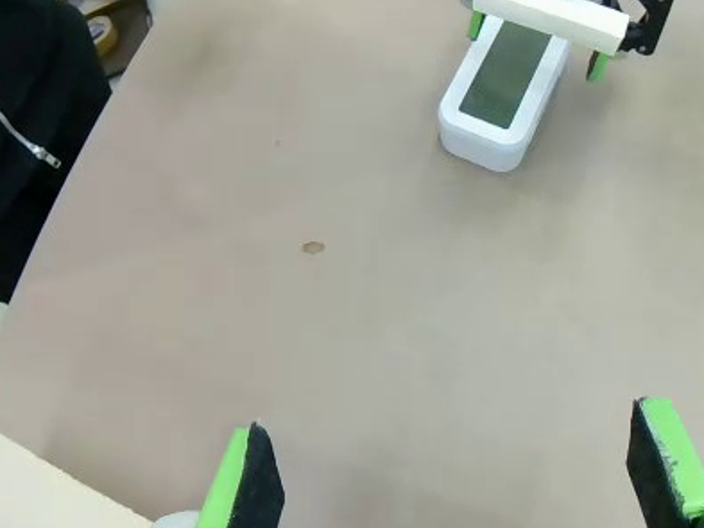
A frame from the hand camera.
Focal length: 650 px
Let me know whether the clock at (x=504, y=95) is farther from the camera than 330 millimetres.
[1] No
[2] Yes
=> [2]
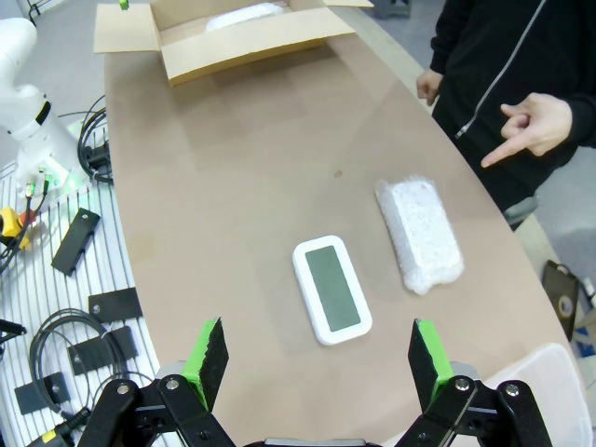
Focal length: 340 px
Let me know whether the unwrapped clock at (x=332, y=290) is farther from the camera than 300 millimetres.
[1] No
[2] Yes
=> [2]
